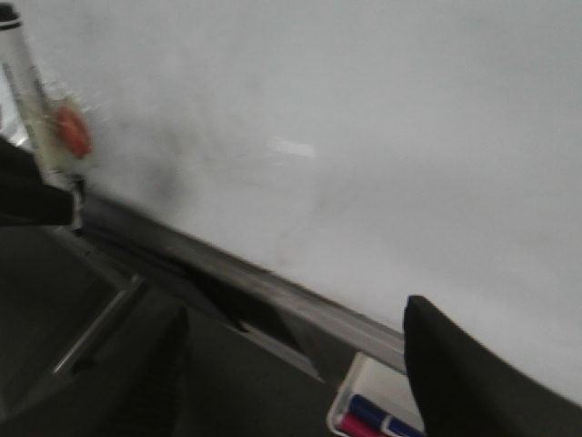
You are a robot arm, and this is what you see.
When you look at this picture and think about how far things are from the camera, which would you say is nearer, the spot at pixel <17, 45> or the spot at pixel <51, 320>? The spot at pixel <17, 45> is nearer the lens.
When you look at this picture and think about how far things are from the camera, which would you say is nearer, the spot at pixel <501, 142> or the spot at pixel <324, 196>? The spot at pixel <501, 142> is nearer the lens.
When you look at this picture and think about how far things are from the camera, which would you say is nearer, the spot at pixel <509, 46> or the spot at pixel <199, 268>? The spot at pixel <509, 46> is nearer the lens.
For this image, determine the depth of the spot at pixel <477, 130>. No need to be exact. Estimated at 21 centimeters.
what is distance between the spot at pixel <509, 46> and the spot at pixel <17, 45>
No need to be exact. That's roughly 23 centimeters.
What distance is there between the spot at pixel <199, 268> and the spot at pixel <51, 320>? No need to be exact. About 115 centimeters.
